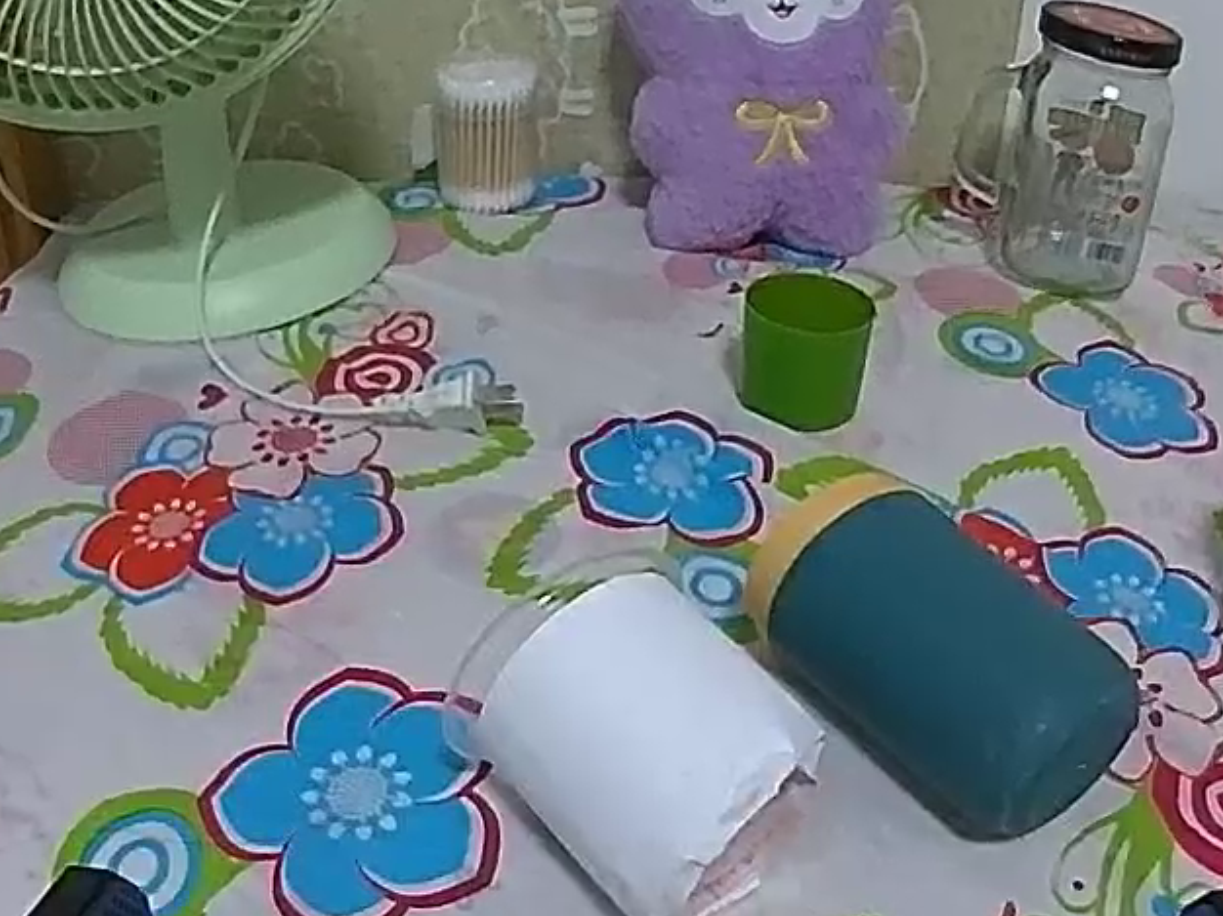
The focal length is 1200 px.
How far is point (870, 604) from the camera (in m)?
0.332
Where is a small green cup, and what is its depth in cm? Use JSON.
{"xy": [803, 342], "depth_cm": 45.4}
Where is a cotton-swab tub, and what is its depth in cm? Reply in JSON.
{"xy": [487, 127], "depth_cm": 60.1}
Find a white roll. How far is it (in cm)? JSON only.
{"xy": [643, 747], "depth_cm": 27.4}
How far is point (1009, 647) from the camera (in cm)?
31.2
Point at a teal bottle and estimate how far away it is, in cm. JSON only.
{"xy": [925, 657], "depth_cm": 31.9}
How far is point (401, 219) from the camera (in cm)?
62.0
